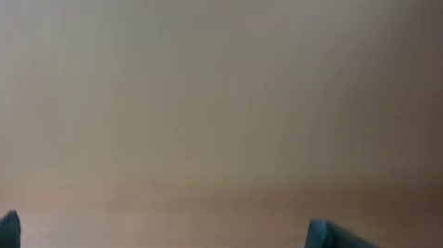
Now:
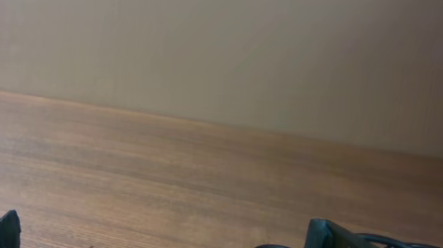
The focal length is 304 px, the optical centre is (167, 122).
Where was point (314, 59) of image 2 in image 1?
[316, 115]
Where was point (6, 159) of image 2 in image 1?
[97, 246]
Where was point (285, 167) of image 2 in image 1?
[311, 212]
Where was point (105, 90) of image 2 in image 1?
[154, 168]
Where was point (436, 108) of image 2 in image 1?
[435, 134]
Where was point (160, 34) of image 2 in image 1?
[188, 120]
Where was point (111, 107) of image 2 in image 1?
[161, 181]
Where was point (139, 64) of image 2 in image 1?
[177, 144]
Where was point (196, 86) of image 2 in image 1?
[225, 152]
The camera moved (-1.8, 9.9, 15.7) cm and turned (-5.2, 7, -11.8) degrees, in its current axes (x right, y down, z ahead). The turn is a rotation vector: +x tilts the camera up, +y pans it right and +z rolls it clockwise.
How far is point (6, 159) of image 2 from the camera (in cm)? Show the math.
Match in image 1: (97, 246)
Lens distortion: small
Without the rotation = (97, 246) rotated by (5.2, -7, 11.8) degrees = (38, 199)
Disparity in y = 199 - 159 = 40 px
Pixels from centre = 199 - 122 = 77 px
Depth = (focal length * move down - pixels from centre * move ahead) / disparity = (304 * 9.9 - 77 * 15.7) / 40 = (3009.6 - 1208.9) / 40 = 1800.7 / 40 = 45.0 cm
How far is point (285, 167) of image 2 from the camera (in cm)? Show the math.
Match in image 1: (311, 212)
Lens distortion: small
Without the rotation = (311, 212) rotated by (5.2, -7, 11.8) degrees = (248, 201)
Disparity in x = 248 - 285 = -37 px
Pixels from centre = 248 - 167 = 81 px
Depth = (focal length * move right - pixels from centre * move ahead) / disparity = (304 * (-1.8) - 81 * 15.7) / (-37) = (-547.2 - 1271.7) / (-37) = -1818.9 / (-37) = 49.2 cm
